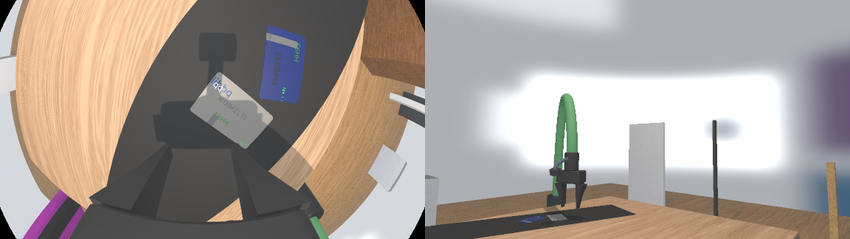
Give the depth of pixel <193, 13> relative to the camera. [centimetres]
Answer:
~12.4 cm
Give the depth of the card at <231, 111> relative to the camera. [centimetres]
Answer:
~16.0 cm
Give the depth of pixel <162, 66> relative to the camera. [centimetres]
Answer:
~14.3 cm
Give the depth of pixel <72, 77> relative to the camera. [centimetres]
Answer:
~13.9 cm
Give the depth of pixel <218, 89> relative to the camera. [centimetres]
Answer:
~15.2 cm
